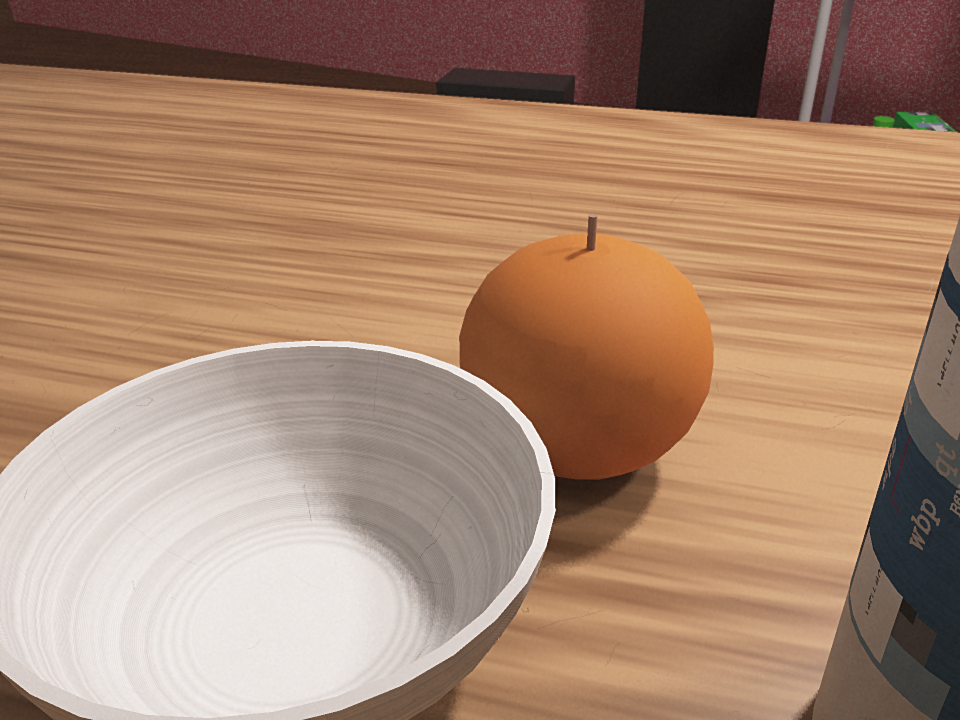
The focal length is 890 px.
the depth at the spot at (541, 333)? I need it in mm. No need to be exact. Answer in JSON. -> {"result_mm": 237}
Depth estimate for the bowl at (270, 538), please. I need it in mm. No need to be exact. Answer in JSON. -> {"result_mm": 248}
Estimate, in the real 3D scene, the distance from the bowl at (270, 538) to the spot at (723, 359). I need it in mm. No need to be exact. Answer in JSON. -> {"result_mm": 181}
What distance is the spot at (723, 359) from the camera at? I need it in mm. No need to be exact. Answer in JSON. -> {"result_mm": 336}
